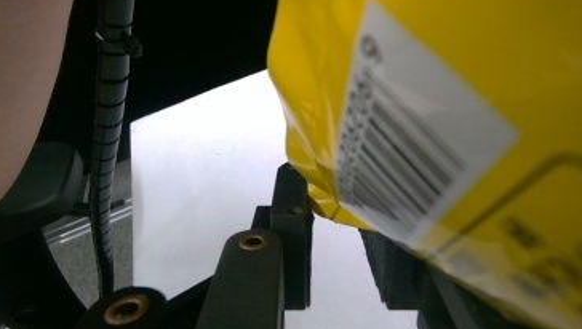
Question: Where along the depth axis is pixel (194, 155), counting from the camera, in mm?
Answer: 336 millimetres.

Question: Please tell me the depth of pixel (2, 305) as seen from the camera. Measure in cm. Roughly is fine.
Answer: 32 centimetres.

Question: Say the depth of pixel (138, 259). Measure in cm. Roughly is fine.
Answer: 27 centimetres.

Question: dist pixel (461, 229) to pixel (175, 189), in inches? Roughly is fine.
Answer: 11 inches.

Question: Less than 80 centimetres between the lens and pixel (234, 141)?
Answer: Yes.

